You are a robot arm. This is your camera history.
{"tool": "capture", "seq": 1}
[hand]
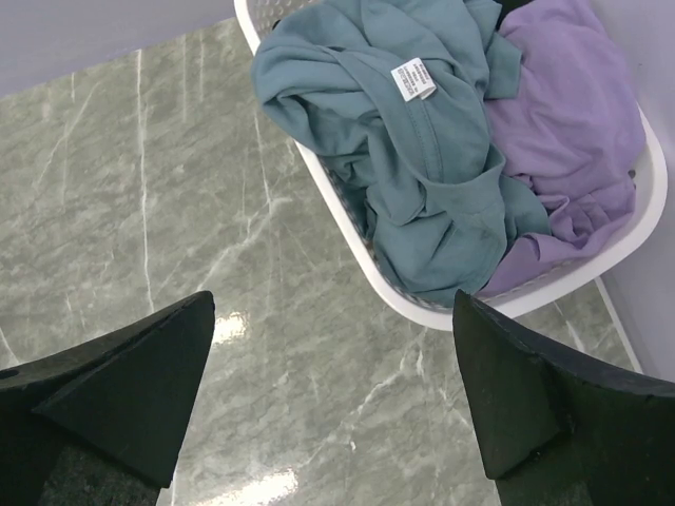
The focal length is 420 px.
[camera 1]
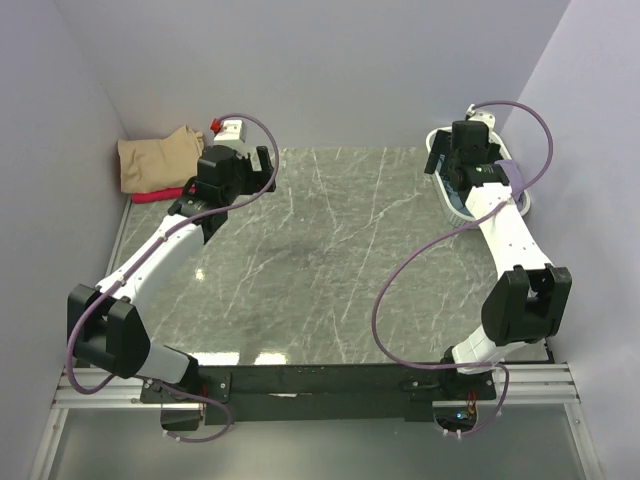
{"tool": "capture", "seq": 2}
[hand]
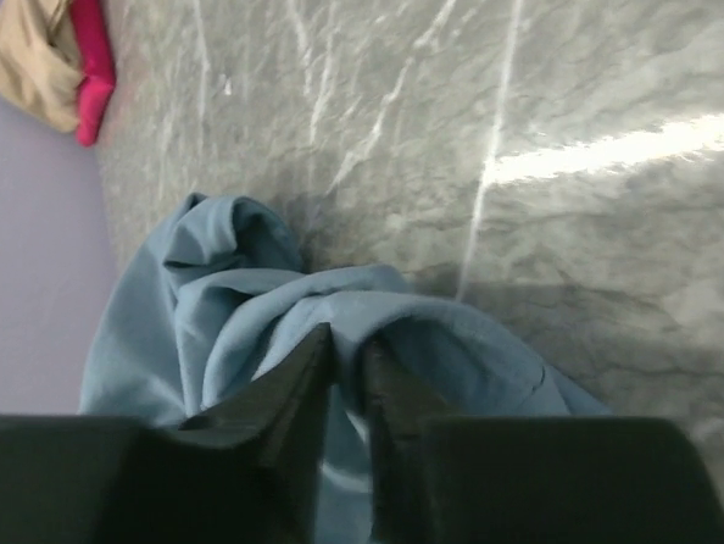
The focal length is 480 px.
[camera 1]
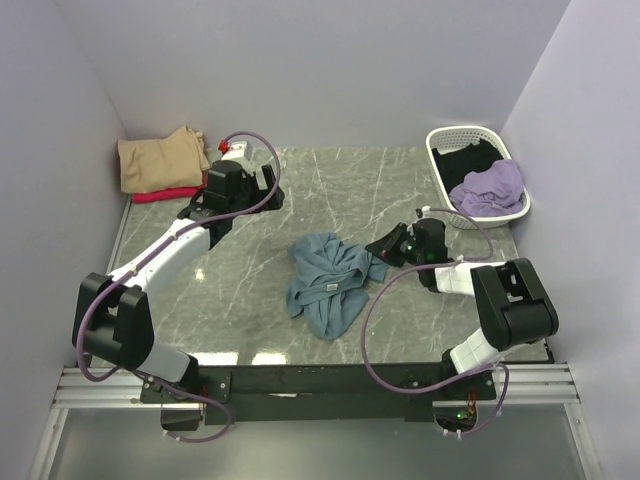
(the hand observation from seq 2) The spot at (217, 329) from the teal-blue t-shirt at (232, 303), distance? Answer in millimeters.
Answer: Straight line: 13 millimetres.
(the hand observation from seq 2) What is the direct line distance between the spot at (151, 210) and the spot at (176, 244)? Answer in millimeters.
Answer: Estimated: 312 millimetres.
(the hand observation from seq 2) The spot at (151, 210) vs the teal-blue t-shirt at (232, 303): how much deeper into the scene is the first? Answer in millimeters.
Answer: Roughly 293 millimetres farther from the camera.
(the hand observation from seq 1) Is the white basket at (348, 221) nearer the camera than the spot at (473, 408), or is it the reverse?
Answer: The spot at (473, 408) is closest.
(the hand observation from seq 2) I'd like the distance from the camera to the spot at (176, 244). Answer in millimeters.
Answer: About 216 millimetres from the camera.
